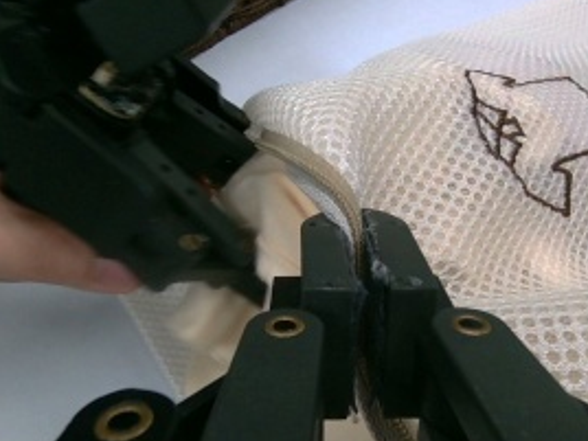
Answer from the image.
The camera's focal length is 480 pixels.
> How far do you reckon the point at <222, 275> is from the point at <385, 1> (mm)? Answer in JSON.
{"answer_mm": 285}
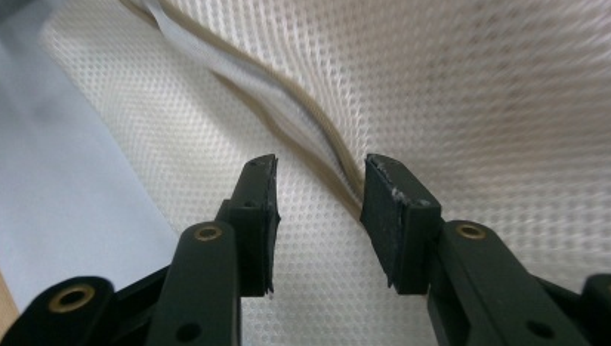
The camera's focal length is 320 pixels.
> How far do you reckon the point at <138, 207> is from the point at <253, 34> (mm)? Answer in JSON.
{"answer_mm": 101}
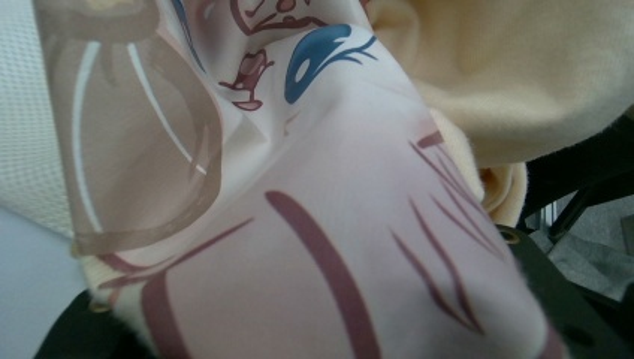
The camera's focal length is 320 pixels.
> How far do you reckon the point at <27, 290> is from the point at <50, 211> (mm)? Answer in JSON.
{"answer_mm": 38}
